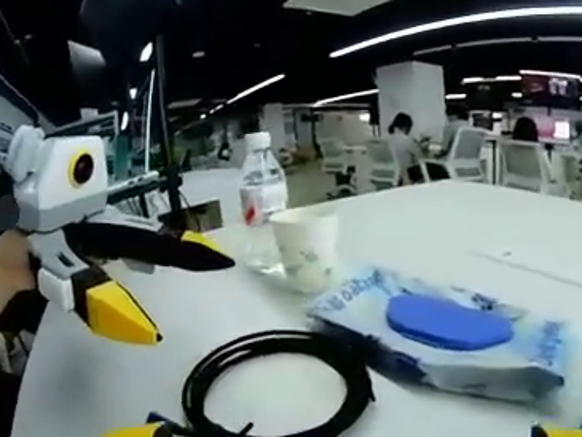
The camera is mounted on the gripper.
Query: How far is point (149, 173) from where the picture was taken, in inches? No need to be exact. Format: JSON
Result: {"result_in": 29}
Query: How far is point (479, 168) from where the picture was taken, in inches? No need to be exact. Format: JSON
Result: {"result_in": 105}
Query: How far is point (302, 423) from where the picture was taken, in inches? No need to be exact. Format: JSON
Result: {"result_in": 7}
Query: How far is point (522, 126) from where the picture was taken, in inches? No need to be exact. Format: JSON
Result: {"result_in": 86}
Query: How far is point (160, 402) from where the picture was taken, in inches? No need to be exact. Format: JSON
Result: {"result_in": 8}
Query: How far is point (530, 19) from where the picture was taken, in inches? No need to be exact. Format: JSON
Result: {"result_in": 114}
